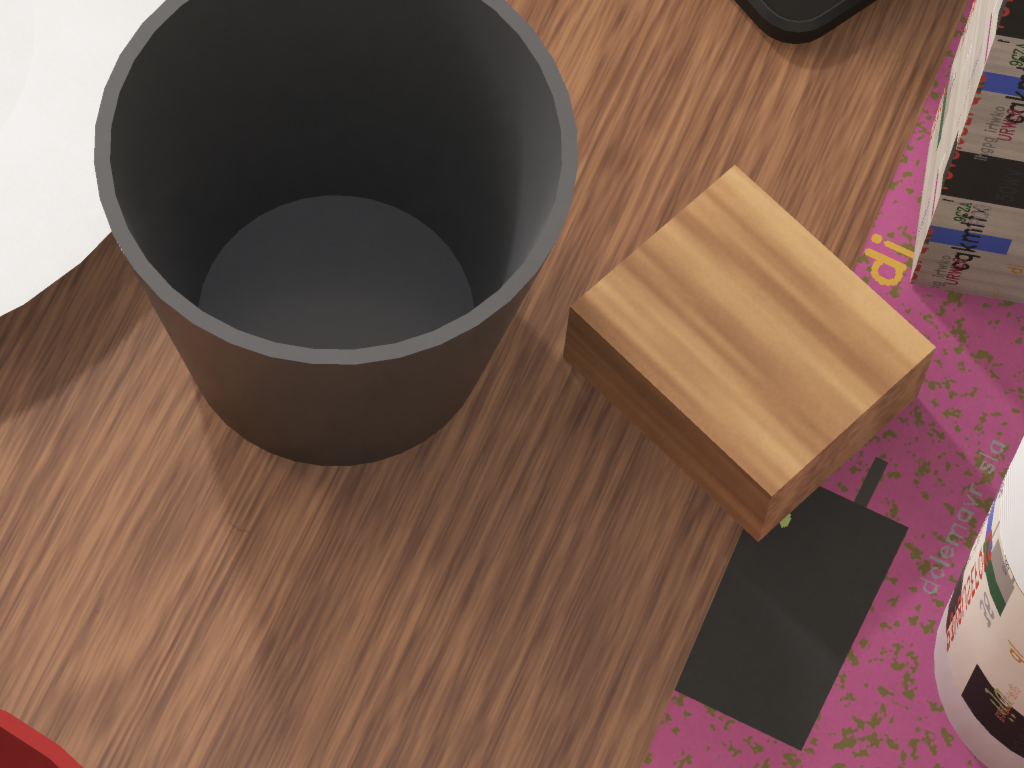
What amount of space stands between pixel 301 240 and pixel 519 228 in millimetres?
61

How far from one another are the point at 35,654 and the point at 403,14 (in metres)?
0.145

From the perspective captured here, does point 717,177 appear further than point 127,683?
Yes

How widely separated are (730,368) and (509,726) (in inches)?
3.28

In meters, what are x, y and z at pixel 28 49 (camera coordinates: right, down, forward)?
(-0.102, -0.071, 0.723)

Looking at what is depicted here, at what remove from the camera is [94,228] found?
69.4 centimetres

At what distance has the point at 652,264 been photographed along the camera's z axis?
2.252ft

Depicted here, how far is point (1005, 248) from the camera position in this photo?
693 millimetres

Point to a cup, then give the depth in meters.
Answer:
(335, 205), 0.711 meters

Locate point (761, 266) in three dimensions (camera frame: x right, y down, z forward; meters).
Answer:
(0.050, -0.024, 0.687)

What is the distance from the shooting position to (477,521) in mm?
687

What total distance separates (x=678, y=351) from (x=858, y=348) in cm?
3.6

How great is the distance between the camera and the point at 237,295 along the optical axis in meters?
0.701

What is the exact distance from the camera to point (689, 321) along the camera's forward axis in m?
0.681

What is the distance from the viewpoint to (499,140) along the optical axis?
0.669 meters

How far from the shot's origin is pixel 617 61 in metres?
0.733
